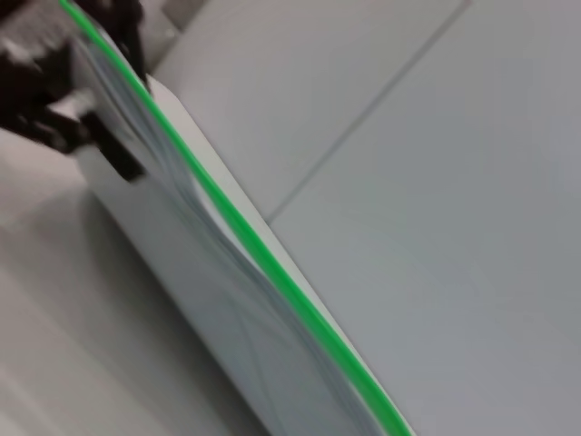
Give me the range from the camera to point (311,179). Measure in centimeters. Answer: Around 52.4 centimeters
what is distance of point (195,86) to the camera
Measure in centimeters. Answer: Around 70.2 centimeters
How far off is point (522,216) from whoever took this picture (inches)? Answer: Around 15.2 inches
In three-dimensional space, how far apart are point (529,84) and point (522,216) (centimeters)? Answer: Around 10.2 centimeters
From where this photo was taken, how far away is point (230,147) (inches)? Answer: Around 24.5 inches
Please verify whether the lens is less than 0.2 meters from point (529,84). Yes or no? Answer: No
